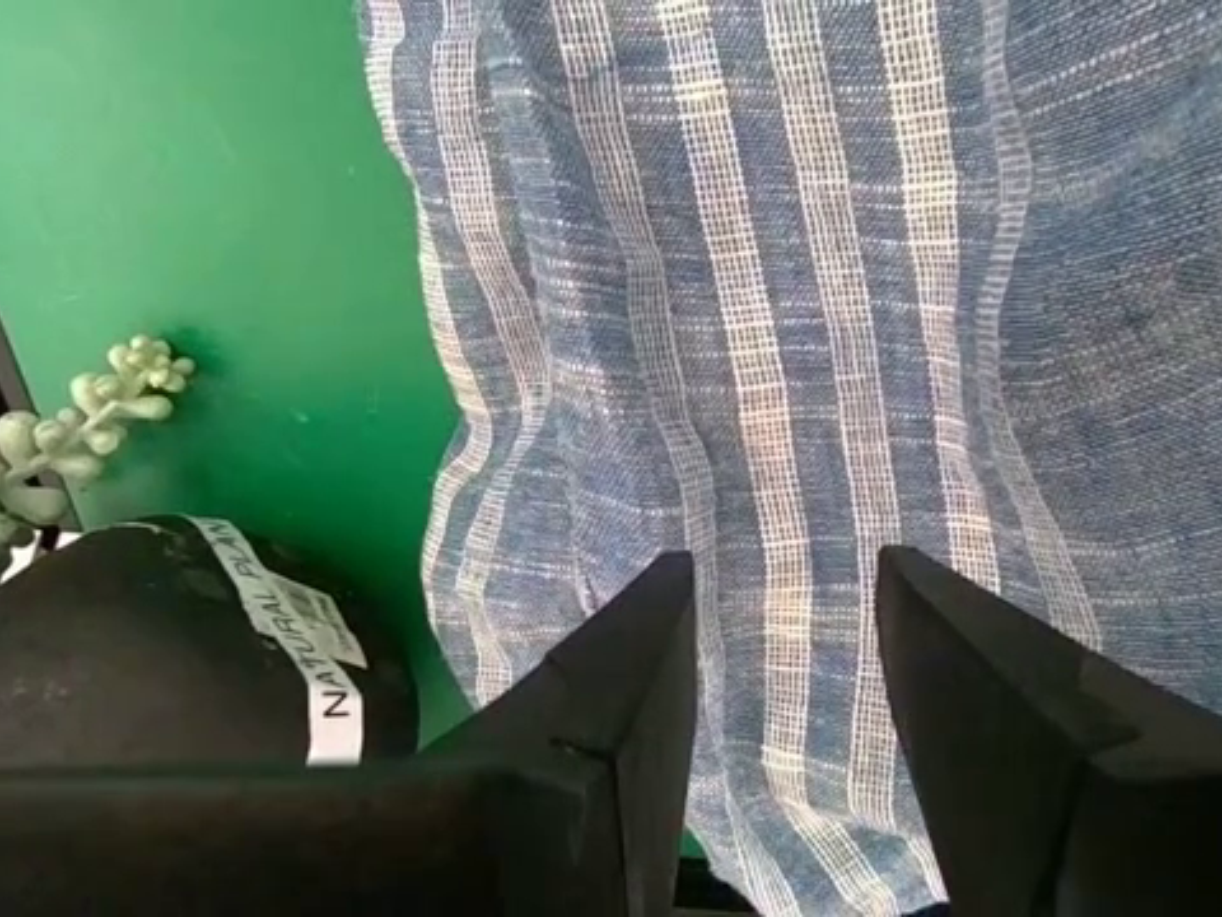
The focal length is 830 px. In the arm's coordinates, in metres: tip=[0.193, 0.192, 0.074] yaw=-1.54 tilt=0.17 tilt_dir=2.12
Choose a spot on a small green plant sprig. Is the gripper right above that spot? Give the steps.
Small green plant sprig: pixel (47, 436)
Where the gripper would land: (803, 449)
Error right in the image ≈ -0.159 m
Error up in the image ≈ -0.006 m
Image right, in the arm's axes = (cos(yaw), sin(yaw)) = (cos(-1.54), sin(-1.54)) = (0.031, -1.000)
Image up, in the arm's axes = (-sin(yaw), cos(yaw)) = (1.000, 0.031)
Move = error right × image right + error up × image up = -0.159 × (0.031, -1.000) + (-0.006) × (1.000, 0.031) = (-0.011, 0.159) m
Goal = tip + move = (0.193, 0.192) + (-0.011, 0.159) = (0.182, 0.351) m
Distance to move = √((-0.011)² + 0.159²) = 0.159 m
Lined up (within 0.02 m)? 0.159 ≥ 0.02, so no
